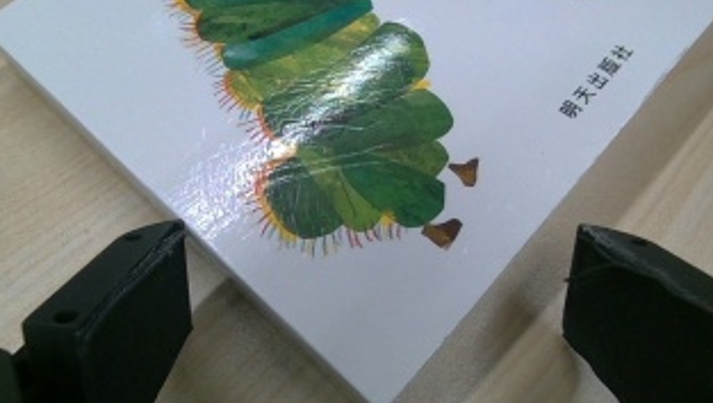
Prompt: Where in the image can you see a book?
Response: (x=333, y=101)

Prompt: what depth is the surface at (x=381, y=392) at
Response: ~7.8 cm

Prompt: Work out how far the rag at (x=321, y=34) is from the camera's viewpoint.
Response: no rag in view

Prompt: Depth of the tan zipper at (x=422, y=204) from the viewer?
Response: no tan zipper in view

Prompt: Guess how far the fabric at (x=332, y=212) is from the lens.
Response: not in view

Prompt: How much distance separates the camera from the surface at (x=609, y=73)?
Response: ~10.6 cm

